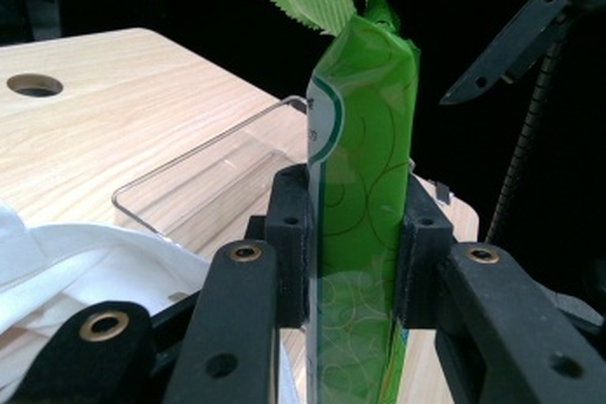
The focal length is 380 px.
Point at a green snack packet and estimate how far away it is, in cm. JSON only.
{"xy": [361, 91], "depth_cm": 7.4}
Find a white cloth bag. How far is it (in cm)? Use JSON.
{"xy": [30, 272], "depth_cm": 17.8}
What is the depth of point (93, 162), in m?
0.353
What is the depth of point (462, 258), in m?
0.073
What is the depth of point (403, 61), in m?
0.072
